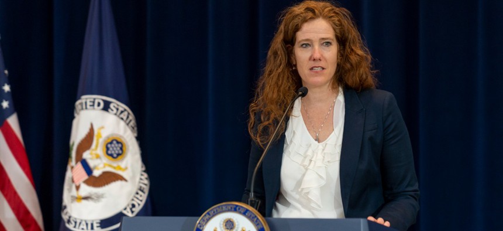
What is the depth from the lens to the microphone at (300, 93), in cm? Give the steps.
Opposite edges: (299, 88), (250, 206)
Actual size across the view ≈ 31.8 cm
Size in the image = √((299 - 250)² + (206 - 88)²) = 128 px
Focal length ≈ 2380 px
Depth = focal length × actual size / size in the image = 2380 × 31.8 / 128 = 591.3 cm
